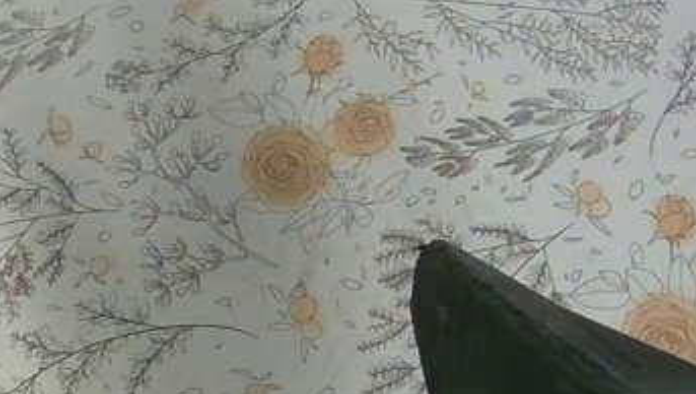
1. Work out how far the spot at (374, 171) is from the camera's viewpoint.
16.3 inches, roughly.
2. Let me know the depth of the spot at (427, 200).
Maybe 16.3 inches.
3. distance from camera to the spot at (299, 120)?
Around 16.3 inches.
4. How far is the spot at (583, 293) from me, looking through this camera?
The depth is 16.3 inches.
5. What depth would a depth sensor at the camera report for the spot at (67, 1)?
Depth: 16.2 inches.
